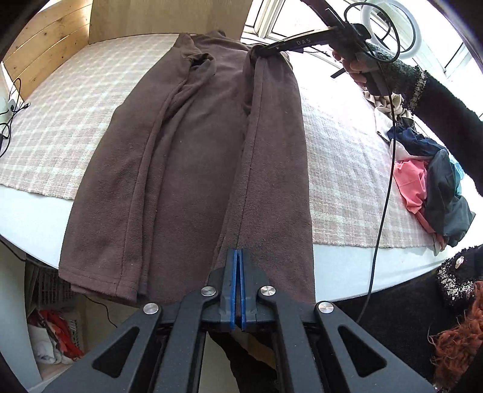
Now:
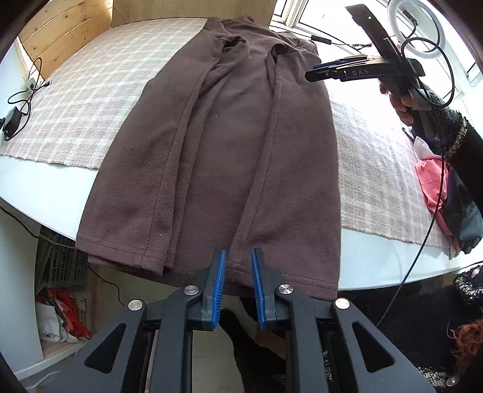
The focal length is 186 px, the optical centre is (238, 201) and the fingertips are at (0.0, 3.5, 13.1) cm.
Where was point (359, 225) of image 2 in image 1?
[330, 239]
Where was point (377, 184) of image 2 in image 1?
[350, 194]
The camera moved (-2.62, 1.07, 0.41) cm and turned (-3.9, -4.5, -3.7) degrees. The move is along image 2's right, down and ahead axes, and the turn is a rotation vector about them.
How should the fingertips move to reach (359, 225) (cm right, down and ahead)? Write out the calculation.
Match in image 1: (330, 239)
Lens distortion: too large to triangulate
Estimated depth ≈ 19.8 cm
Right of the camera ≈ 15.2 cm
Down from the camera ≈ 3.0 cm
From the fingertips = (right, down, depth) - fingertips = (15.2, 3.0, 19.8) - (0.0, 3.5, 13.1) = (15.2, -0.5, 6.7) cm
If I closed now, would that point be between the fingertips? no
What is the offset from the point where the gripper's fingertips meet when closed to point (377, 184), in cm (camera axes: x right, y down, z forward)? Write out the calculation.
Match in image 1: (350, 194)
Lens distortion: too large to triangulate
Estimated depth ≈ 23.0 cm
Right of the camera ≈ 21.8 cm
Down from the camera ≈ -2.7 cm
From the fingertips = (right, down, depth) - fingertips = (21.8, -2.7, 23.0) - (0.0, 3.5, 13.1) = (21.8, -6.2, 9.9) cm
If I closed now, would that point be between the fingertips? no
